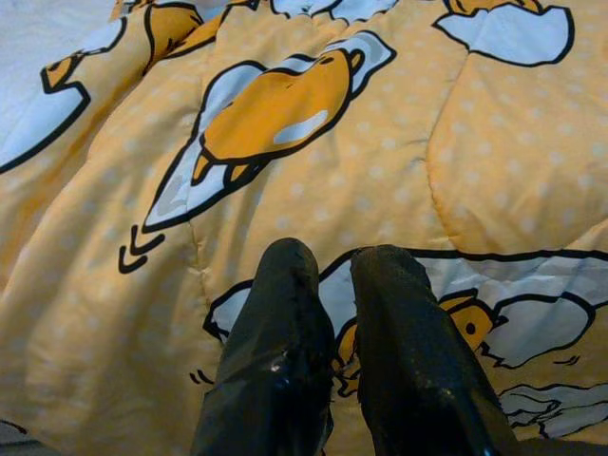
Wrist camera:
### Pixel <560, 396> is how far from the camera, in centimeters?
Depth: 43.0 cm.

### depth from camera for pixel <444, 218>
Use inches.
I'd say 11.0 in.

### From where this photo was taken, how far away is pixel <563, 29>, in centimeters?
I'd say 36.5 cm.

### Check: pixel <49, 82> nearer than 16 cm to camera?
no

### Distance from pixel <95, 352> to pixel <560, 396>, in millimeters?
Just about 472 mm.

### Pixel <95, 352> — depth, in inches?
The depth is 11.3 in.

